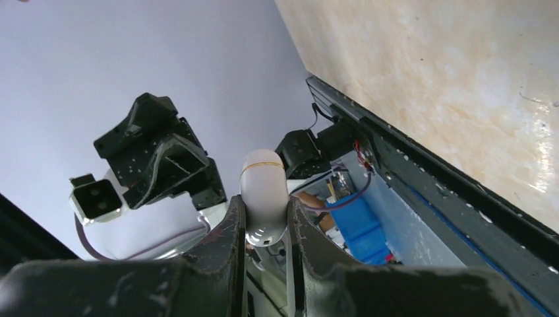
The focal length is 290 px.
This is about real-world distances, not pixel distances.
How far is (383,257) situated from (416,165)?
27.27 inches

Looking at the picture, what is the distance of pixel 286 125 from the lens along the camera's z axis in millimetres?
856

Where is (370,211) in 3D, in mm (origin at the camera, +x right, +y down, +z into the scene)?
(270, 149, 844)

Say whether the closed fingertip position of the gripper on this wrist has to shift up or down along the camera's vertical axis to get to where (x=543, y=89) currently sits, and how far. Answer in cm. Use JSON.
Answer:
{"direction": "up", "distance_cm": 5.4}

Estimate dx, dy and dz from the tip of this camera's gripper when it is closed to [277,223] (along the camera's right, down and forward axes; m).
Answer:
(0.003, 0.008, -0.022)

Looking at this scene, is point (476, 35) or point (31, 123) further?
point (31, 123)

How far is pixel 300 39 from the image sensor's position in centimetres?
59.8

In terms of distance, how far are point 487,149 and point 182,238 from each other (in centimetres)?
95.5

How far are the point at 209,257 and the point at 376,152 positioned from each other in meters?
0.433

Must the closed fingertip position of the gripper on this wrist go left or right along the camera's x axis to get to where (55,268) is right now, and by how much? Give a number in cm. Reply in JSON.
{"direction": "left", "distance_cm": 2.2}

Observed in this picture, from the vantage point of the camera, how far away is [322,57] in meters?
0.504

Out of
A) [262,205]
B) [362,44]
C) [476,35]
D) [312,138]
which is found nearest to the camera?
[262,205]

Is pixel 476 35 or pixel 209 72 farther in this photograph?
pixel 209 72

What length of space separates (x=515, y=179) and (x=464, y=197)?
0.291ft

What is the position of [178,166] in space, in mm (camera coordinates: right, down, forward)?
(-109, 7, 309)

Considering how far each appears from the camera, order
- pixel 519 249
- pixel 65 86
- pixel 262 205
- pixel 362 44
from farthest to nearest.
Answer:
pixel 65 86 → pixel 362 44 → pixel 519 249 → pixel 262 205

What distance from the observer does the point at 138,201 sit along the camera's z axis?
1.012 feet

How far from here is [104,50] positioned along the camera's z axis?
2.262 ft

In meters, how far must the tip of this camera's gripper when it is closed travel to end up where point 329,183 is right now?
1.005

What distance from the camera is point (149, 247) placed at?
0.980 metres

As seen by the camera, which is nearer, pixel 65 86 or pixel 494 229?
pixel 494 229

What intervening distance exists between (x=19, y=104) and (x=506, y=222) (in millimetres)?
987

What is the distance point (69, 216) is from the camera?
870 millimetres

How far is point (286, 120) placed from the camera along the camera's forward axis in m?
0.849

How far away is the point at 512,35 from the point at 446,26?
1.78 inches

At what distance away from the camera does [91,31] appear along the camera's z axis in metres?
0.667

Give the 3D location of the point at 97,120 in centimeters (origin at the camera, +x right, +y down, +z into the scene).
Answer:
(-49.1, -10.7, 75.9)
